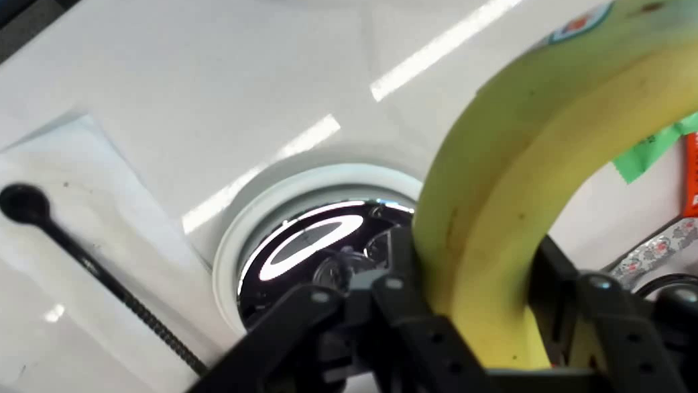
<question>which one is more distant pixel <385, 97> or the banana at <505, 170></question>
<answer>Pixel <385, 97></answer>
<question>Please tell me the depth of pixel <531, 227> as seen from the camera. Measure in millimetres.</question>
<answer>~135 mm</answer>
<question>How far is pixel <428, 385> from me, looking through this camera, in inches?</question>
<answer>~3.2 in</answer>
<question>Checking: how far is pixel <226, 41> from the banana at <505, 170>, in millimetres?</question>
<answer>~157 mm</answer>
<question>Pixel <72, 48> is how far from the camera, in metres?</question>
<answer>~0.224 m</answer>
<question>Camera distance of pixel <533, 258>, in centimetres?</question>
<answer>~14.3 cm</answer>
